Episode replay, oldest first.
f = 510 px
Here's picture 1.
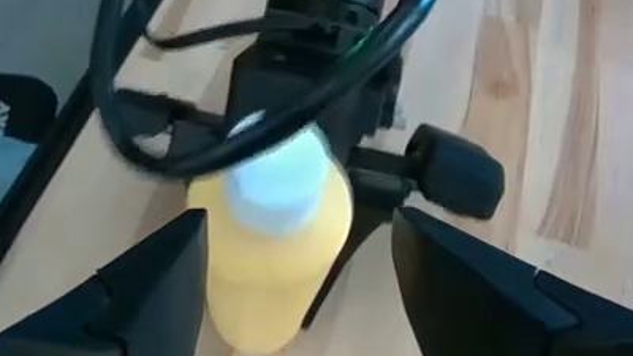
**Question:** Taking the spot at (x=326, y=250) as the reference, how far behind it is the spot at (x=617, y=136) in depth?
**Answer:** 8 inches

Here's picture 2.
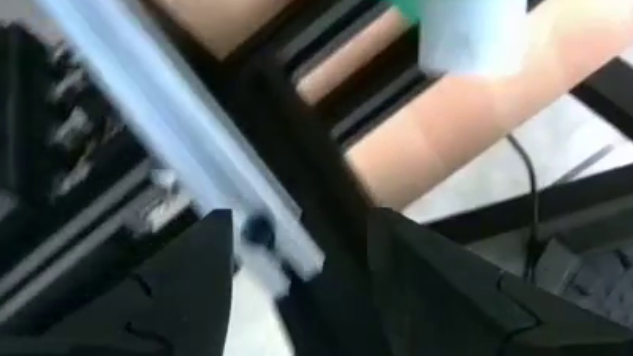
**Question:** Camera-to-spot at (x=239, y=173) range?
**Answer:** 6 inches

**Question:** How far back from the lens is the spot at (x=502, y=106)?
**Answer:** 13 inches

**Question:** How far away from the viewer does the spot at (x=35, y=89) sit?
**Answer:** 11 inches

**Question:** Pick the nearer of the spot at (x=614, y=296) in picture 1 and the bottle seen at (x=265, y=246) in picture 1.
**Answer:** the bottle seen at (x=265, y=246) in picture 1

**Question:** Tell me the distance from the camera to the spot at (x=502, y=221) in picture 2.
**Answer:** 13 inches

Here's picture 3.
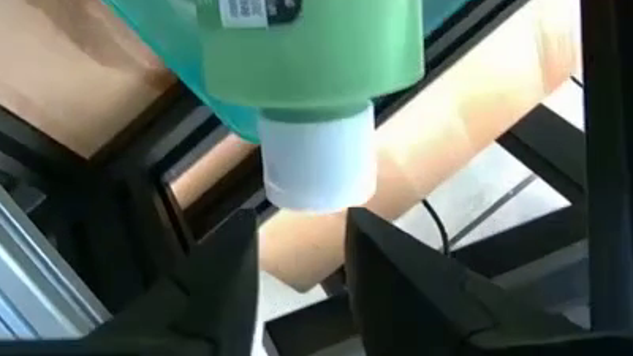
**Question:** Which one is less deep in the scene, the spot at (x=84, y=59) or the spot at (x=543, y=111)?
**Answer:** the spot at (x=84, y=59)

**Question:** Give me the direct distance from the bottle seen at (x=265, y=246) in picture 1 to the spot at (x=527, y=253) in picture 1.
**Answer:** 8 inches

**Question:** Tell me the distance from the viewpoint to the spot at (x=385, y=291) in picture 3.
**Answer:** 3 inches

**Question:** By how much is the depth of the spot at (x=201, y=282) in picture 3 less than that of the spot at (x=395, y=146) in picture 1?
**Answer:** 10 inches

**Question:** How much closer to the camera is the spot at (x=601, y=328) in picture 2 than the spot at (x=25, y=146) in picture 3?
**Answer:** 4 inches

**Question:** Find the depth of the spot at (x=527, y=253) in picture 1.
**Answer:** 12 inches

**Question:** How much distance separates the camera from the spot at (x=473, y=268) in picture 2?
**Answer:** 3 inches

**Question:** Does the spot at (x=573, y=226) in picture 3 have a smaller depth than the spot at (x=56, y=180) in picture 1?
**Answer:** no

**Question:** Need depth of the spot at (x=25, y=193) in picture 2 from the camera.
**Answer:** 9 inches

